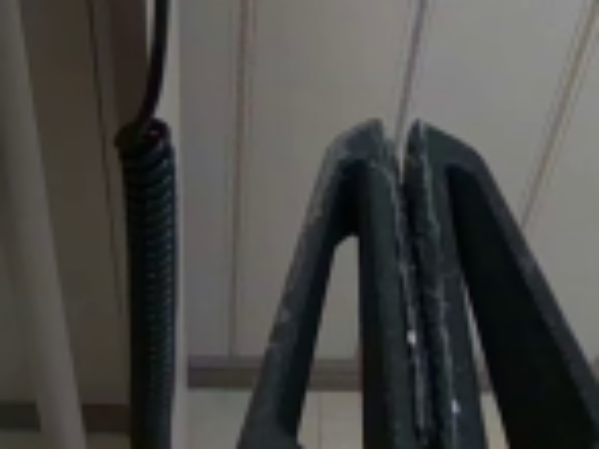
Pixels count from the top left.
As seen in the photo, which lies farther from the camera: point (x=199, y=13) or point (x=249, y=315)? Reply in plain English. Point (x=249, y=315), I'd say.
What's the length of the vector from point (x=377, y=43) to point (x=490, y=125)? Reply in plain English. They're about 4.8 in apart.
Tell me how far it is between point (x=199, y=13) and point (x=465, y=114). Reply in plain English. 8.5 in
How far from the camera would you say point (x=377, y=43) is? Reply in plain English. I'd say 27.2 in.
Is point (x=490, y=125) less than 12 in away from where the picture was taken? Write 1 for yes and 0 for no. 0
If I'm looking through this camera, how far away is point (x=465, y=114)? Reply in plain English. It's roughly 29.4 in from the lens.
